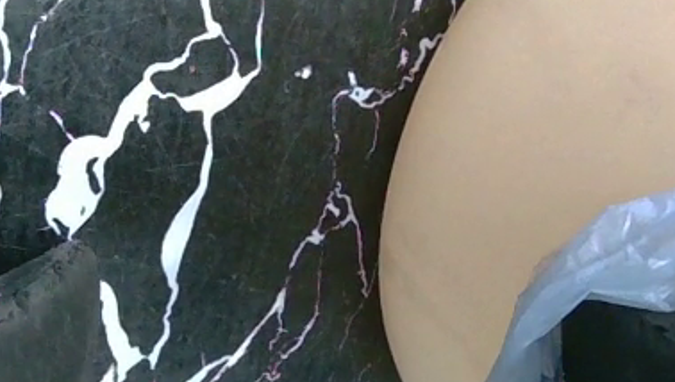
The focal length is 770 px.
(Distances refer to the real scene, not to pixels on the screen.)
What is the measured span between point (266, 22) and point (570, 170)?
2.79 inches

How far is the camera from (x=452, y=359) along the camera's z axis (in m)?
0.18

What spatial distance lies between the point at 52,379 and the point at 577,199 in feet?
0.34

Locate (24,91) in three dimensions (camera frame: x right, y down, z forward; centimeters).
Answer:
(-5.6, -1.8, 13.7)

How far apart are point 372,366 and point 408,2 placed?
111 mm

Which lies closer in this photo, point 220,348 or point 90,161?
point 90,161

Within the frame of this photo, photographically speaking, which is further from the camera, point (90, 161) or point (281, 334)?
point (281, 334)

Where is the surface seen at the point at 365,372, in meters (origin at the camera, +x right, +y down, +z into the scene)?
(0.008, 0.055, 0.237)

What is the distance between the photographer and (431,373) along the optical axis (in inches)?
7.81

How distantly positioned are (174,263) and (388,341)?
0.08 m

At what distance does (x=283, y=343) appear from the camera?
0.21 metres

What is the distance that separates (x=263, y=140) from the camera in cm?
17.8

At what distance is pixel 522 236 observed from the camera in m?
0.16

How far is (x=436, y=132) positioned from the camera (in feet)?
0.62

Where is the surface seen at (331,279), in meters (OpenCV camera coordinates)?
(-0.002, 0.024, 0.211)

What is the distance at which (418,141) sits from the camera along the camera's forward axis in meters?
0.19

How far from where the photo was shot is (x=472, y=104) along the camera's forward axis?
0.18m

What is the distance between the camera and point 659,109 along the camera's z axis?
14.6 cm

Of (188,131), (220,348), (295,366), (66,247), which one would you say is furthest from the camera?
(295,366)

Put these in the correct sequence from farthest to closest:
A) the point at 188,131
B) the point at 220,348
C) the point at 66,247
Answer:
the point at 220,348 → the point at 188,131 → the point at 66,247

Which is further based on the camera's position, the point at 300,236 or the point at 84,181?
the point at 300,236

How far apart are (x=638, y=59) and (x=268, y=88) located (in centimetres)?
7.8

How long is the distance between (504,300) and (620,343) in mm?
52
